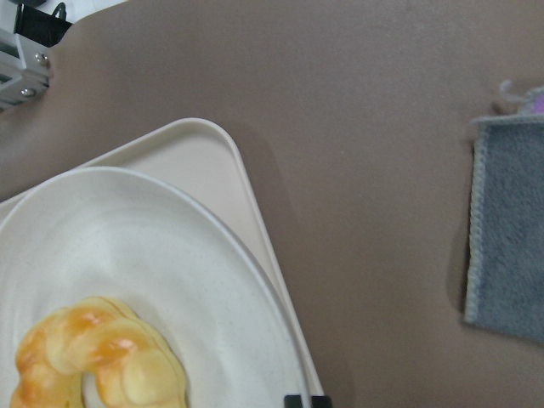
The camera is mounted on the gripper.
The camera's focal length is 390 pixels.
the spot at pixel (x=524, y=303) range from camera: 19.0 cm
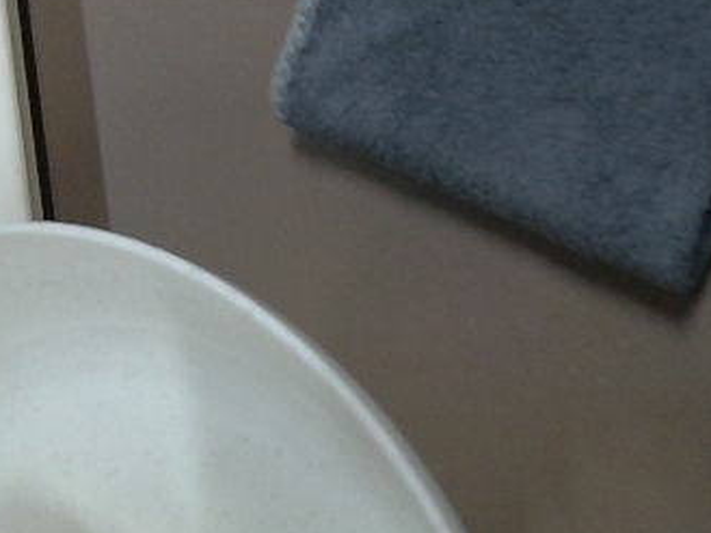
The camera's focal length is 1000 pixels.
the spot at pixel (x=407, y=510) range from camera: 16.5 cm
